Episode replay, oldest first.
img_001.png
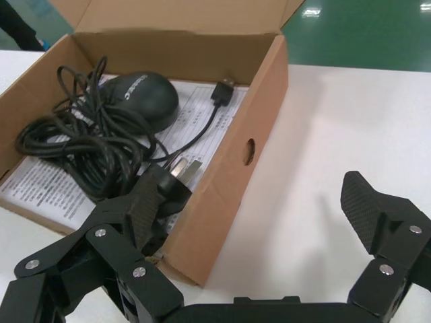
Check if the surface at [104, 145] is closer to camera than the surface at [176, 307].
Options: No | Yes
No

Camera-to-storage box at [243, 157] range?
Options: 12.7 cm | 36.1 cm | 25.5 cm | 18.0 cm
18.0 cm

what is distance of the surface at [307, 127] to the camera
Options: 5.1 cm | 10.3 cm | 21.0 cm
21.0 cm

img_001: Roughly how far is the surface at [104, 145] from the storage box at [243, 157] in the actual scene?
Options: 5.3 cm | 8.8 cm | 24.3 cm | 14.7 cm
8.8 cm

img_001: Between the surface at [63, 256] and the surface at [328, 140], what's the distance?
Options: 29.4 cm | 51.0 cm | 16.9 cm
16.9 cm

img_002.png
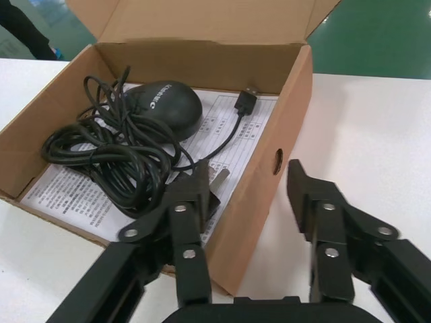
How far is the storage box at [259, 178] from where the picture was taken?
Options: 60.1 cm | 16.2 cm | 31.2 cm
16.2 cm

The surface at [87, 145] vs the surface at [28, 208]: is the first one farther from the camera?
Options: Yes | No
Yes

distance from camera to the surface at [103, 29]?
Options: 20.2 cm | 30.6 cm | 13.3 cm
30.6 cm

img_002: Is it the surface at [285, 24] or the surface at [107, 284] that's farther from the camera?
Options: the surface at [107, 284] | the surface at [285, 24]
the surface at [285, 24]

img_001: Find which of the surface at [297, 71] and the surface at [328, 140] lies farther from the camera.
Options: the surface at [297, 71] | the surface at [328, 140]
the surface at [297, 71]

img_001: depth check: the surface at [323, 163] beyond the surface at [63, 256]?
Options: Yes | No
Yes

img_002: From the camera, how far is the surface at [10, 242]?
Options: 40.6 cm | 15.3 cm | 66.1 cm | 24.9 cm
24.9 cm

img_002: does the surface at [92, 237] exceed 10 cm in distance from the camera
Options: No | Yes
Yes

